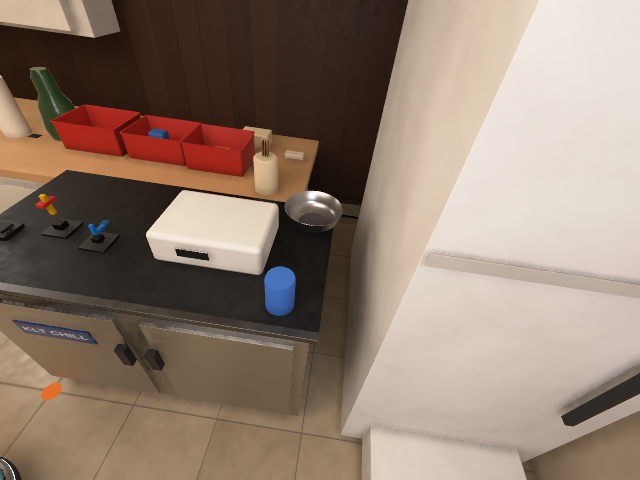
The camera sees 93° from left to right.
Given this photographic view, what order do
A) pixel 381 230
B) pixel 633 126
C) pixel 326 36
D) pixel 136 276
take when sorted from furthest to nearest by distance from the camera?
pixel 326 36 → pixel 381 230 → pixel 136 276 → pixel 633 126

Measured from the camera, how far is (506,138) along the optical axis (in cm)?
49.5

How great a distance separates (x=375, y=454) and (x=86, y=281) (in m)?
1.370

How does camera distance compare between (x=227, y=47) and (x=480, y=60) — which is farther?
(x=227, y=47)

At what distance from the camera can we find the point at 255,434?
1.554 meters

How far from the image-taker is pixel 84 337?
3.876ft

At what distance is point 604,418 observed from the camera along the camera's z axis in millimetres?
1108

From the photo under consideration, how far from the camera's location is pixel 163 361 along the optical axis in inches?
48.92

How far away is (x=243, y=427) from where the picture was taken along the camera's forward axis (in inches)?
61.88

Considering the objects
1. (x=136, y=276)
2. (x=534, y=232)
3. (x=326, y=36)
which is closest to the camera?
(x=534, y=232)

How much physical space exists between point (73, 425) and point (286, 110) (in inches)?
93.06

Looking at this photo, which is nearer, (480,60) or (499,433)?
(480,60)

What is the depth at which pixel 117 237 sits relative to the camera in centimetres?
120.9

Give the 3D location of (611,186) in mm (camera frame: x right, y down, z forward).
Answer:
(508, -93, 527)

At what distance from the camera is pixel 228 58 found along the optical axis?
2.216 metres

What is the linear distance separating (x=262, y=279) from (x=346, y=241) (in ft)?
5.419

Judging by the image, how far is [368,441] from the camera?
142.8 centimetres

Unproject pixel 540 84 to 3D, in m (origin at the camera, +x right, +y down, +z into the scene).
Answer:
(0.320, -0.226, 0.439)

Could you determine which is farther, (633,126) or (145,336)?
(145,336)

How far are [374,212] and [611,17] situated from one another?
1.189 metres

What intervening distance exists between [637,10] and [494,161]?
0.751 ft

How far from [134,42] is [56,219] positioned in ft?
5.531

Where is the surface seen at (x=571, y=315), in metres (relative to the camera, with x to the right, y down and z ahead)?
(0.632, 0.190, 0.760)
